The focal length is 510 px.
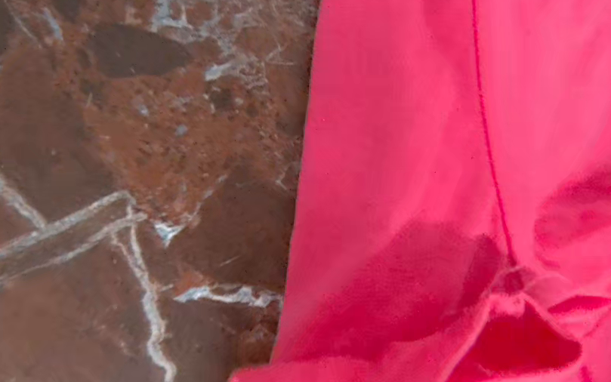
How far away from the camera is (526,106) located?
0.554 ft

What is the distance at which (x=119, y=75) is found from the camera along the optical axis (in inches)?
6.20

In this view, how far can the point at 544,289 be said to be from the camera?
162 millimetres

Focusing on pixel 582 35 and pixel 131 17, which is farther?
pixel 582 35

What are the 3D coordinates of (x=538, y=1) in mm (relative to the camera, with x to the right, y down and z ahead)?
(82, -62, 175)

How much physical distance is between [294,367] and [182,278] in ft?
0.14

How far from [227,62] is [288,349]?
8.6 centimetres

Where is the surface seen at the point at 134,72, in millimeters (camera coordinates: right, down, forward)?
(-51, -33, 158)

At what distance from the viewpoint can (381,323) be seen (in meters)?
0.16

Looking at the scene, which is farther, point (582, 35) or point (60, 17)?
point (582, 35)

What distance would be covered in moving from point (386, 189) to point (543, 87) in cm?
6.7

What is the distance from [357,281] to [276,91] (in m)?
0.06

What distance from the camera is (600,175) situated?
0.17m

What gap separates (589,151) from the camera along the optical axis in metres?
0.18

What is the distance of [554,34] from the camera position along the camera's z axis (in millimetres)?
176

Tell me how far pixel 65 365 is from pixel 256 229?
0.221 ft

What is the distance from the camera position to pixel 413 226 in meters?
0.16

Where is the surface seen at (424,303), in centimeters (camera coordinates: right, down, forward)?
(3.8, 3.4, 15.9)

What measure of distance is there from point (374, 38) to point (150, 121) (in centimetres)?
7.4

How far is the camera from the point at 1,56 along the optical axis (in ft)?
0.50
